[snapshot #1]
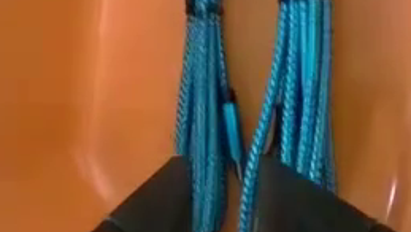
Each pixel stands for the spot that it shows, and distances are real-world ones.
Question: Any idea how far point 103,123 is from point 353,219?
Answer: Approx. 131 mm.

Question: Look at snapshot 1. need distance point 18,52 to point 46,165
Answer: Approx. 45 mm.

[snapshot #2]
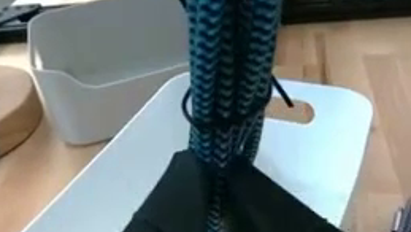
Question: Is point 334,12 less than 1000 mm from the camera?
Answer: Yes.

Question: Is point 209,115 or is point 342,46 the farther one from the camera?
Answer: Point 342,46.

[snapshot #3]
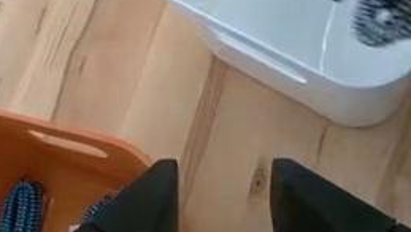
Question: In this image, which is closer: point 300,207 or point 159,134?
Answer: Point 300,207.

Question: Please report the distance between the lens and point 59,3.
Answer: Approx. 368 mm.

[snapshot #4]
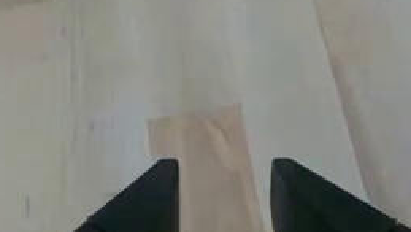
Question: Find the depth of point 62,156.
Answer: Approx. 238 mm.

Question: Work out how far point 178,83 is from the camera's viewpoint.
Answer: Approx. 244 mm.

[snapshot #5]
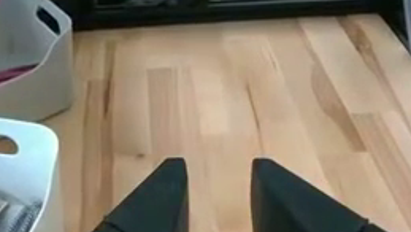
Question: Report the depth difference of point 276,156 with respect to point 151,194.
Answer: Approx. 340 mm.

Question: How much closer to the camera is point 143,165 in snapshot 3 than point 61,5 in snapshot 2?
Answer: 483 mm.

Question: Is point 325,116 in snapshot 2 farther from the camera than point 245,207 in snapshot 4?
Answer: Yes.

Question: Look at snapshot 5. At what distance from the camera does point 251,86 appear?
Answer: Approx. 498 mm.

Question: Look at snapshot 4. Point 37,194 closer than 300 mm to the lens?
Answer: Yes.

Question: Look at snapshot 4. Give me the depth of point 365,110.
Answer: Approx. 228 mm.

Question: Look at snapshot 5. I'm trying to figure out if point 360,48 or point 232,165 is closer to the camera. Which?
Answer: Point 232,165.

